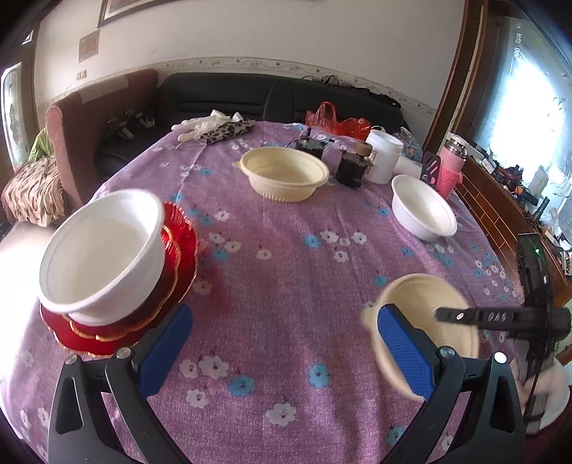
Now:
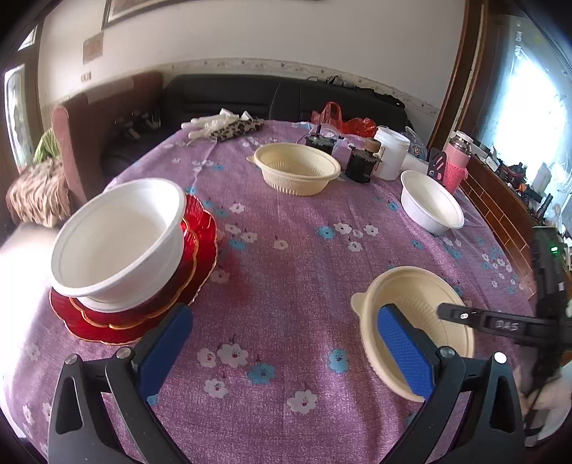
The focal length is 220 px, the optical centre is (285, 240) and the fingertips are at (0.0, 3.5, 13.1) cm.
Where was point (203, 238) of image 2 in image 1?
[185, 249]
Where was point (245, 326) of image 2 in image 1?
[226, 339]
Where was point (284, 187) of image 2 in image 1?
[271, 194]
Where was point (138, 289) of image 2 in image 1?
[121, 303]
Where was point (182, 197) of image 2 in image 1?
[160, 210]
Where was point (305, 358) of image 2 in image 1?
[285, 371]
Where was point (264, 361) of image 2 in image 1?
[243, 373]
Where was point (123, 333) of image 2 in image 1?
[109, 345]
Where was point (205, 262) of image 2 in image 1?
[186, 275]
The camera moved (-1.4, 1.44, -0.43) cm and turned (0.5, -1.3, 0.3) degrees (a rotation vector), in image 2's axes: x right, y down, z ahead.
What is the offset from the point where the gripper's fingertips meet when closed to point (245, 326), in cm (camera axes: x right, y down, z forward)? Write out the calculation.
Same point in image 1: (226, 339)
Lens distortion: too large to triangulate
Depth by eye ~ 19.3 cm
Right of the camera ~ -3.8 cm
Down from the camera ~ 8.1 cm
From the fingertips = (right, down, depth) - fingertips = (-3.8, 8.1, 19.3) - (0.0, 3.5, 13.1) = (-3.8, 4.6, 6.2) cm
Between the fingers? no
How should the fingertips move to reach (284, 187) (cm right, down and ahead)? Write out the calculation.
Same point in image 1: (271, 194)
Lens distortion: small
Corrected for the turn = (271, 194) rotated by (-0.5, 1.3, -0.3) degrees = (276, 196)
Parallax in y = 196 - 187 = 9 px, too small to triangulate
Depth by eye ~ 33.4 cm
Right of the camera = (x - centre x) * depth / focal length = (284 - 285) * 33.4 / 220 = -0.2 cm
Down from the camera = (y - centre y) * depth / focal length = (187 - 240) * 33.4 / 220 = -8.0 cm
From the fingertips = (right, down, depth) - fingertips = (-0.2, -8.0, 33.4) - (0.0, 3.5, 13.1) = (-0.2, -11.5, 20.3) cm
Between the fingers? no
